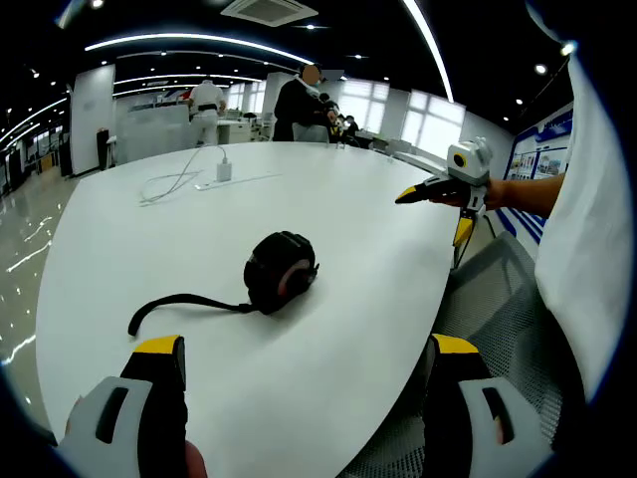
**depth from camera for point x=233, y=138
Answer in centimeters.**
The camera is 286.9cm from point x=233, y=138.

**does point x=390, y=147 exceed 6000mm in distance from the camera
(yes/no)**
No

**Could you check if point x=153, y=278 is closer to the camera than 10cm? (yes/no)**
No

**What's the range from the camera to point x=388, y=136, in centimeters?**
Around 489.9cm.

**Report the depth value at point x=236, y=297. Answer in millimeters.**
Roughly 250mm from the viewpoint.

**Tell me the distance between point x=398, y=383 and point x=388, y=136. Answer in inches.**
232.3in

